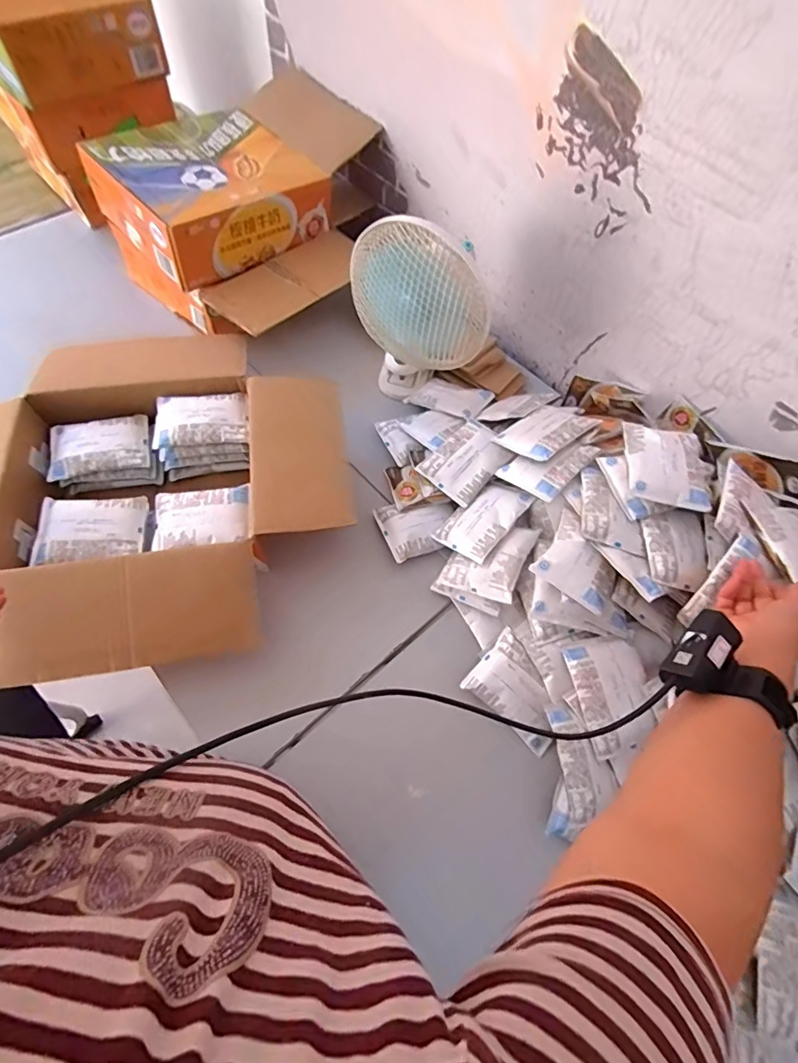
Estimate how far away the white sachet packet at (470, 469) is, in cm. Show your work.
Edge pixels: (493, 431), (438, 490)
Actual size ≈ 11.9 cm
Apparent size = √((493 − 438)² + (490 − 431)²) = 81 px
Focal length ≈ 490 px
Depth = focal length × actual size / apparent size = 490 × 11.9 / 81 = 72.0 cm
